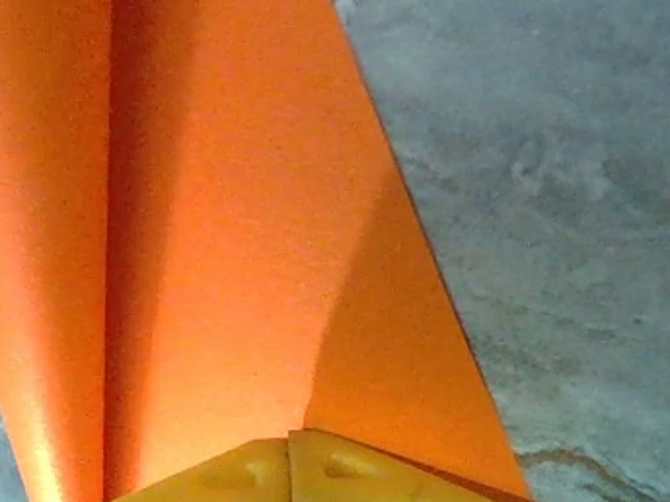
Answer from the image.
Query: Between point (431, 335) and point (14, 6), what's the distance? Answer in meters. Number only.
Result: 0.051
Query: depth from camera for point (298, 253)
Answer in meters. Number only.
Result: 0.078
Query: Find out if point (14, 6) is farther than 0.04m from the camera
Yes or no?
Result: Yes
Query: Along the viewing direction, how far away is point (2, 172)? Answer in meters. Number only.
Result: 0.082
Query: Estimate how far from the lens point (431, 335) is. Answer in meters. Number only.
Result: 0.074
